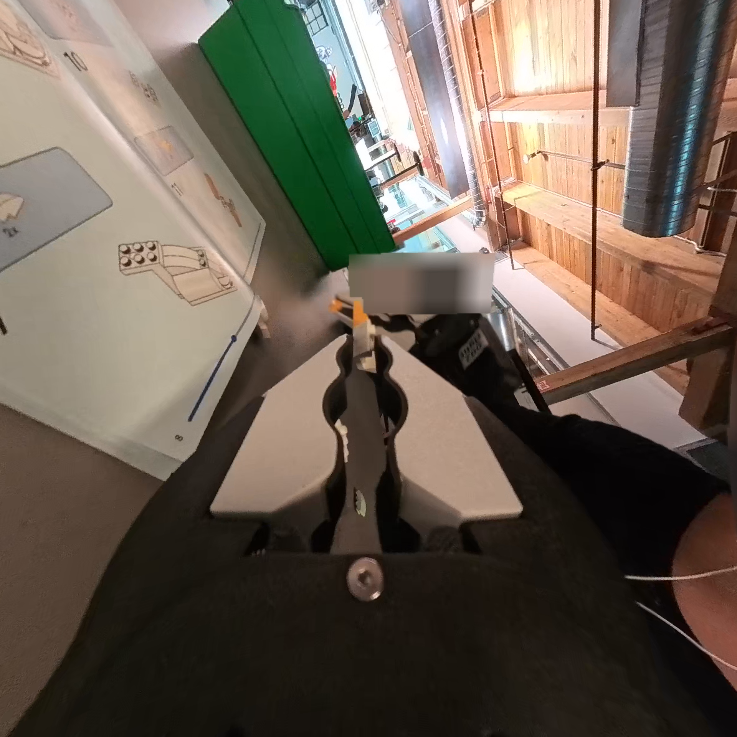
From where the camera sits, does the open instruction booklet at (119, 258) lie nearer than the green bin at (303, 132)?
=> Yes
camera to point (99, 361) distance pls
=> 9.0 centimeters
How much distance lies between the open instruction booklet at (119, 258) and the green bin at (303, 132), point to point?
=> 34.0 centimeters
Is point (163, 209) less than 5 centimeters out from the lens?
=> No
